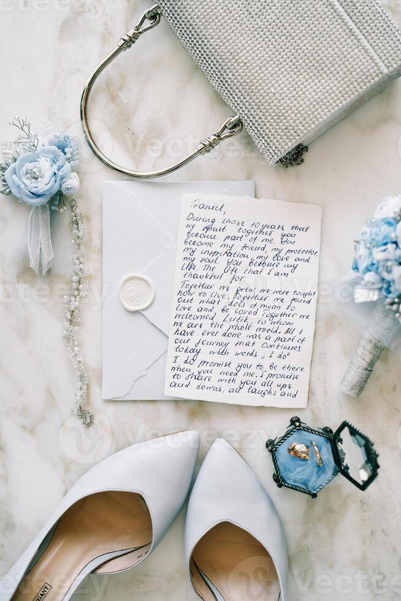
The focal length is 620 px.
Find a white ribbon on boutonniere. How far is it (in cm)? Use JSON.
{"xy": [40, 238], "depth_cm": 50.7}
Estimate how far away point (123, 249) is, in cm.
51.6
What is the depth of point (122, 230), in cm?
51.5
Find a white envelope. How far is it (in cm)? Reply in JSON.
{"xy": [151, 259], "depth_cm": 51.6}
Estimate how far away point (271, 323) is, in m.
0.514
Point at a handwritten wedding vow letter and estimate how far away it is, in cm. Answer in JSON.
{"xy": [244, 302], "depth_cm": 51.4}
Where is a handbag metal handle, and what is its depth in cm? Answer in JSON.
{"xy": [122, 46], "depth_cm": 49.2}
